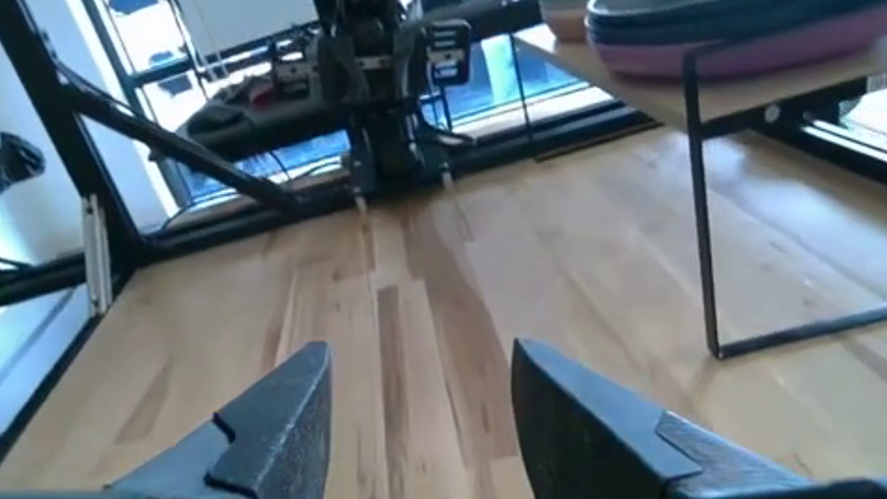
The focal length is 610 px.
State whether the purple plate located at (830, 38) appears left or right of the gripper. right
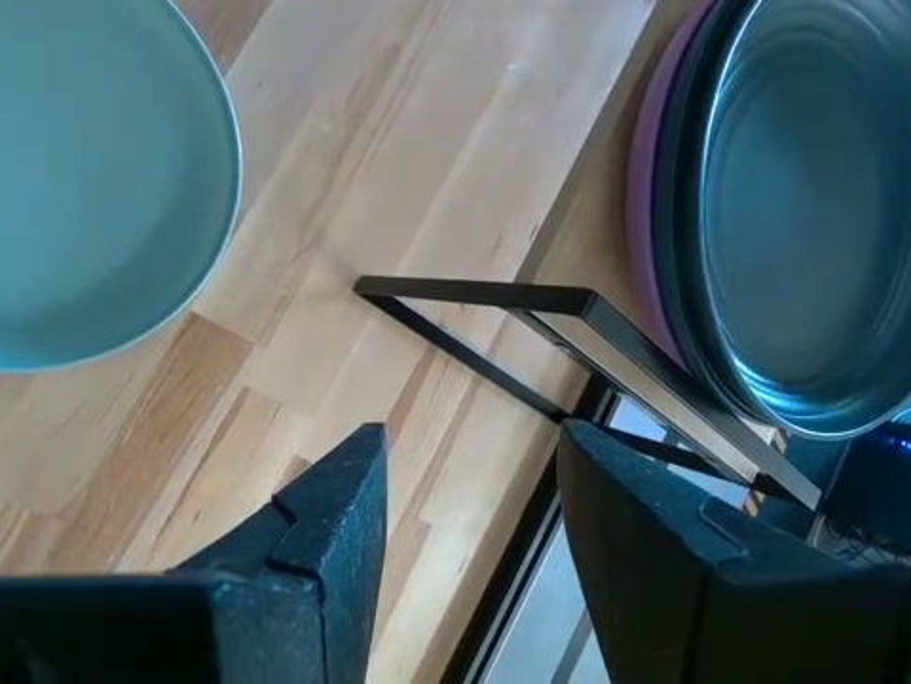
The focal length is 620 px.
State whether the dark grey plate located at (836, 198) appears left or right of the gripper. right
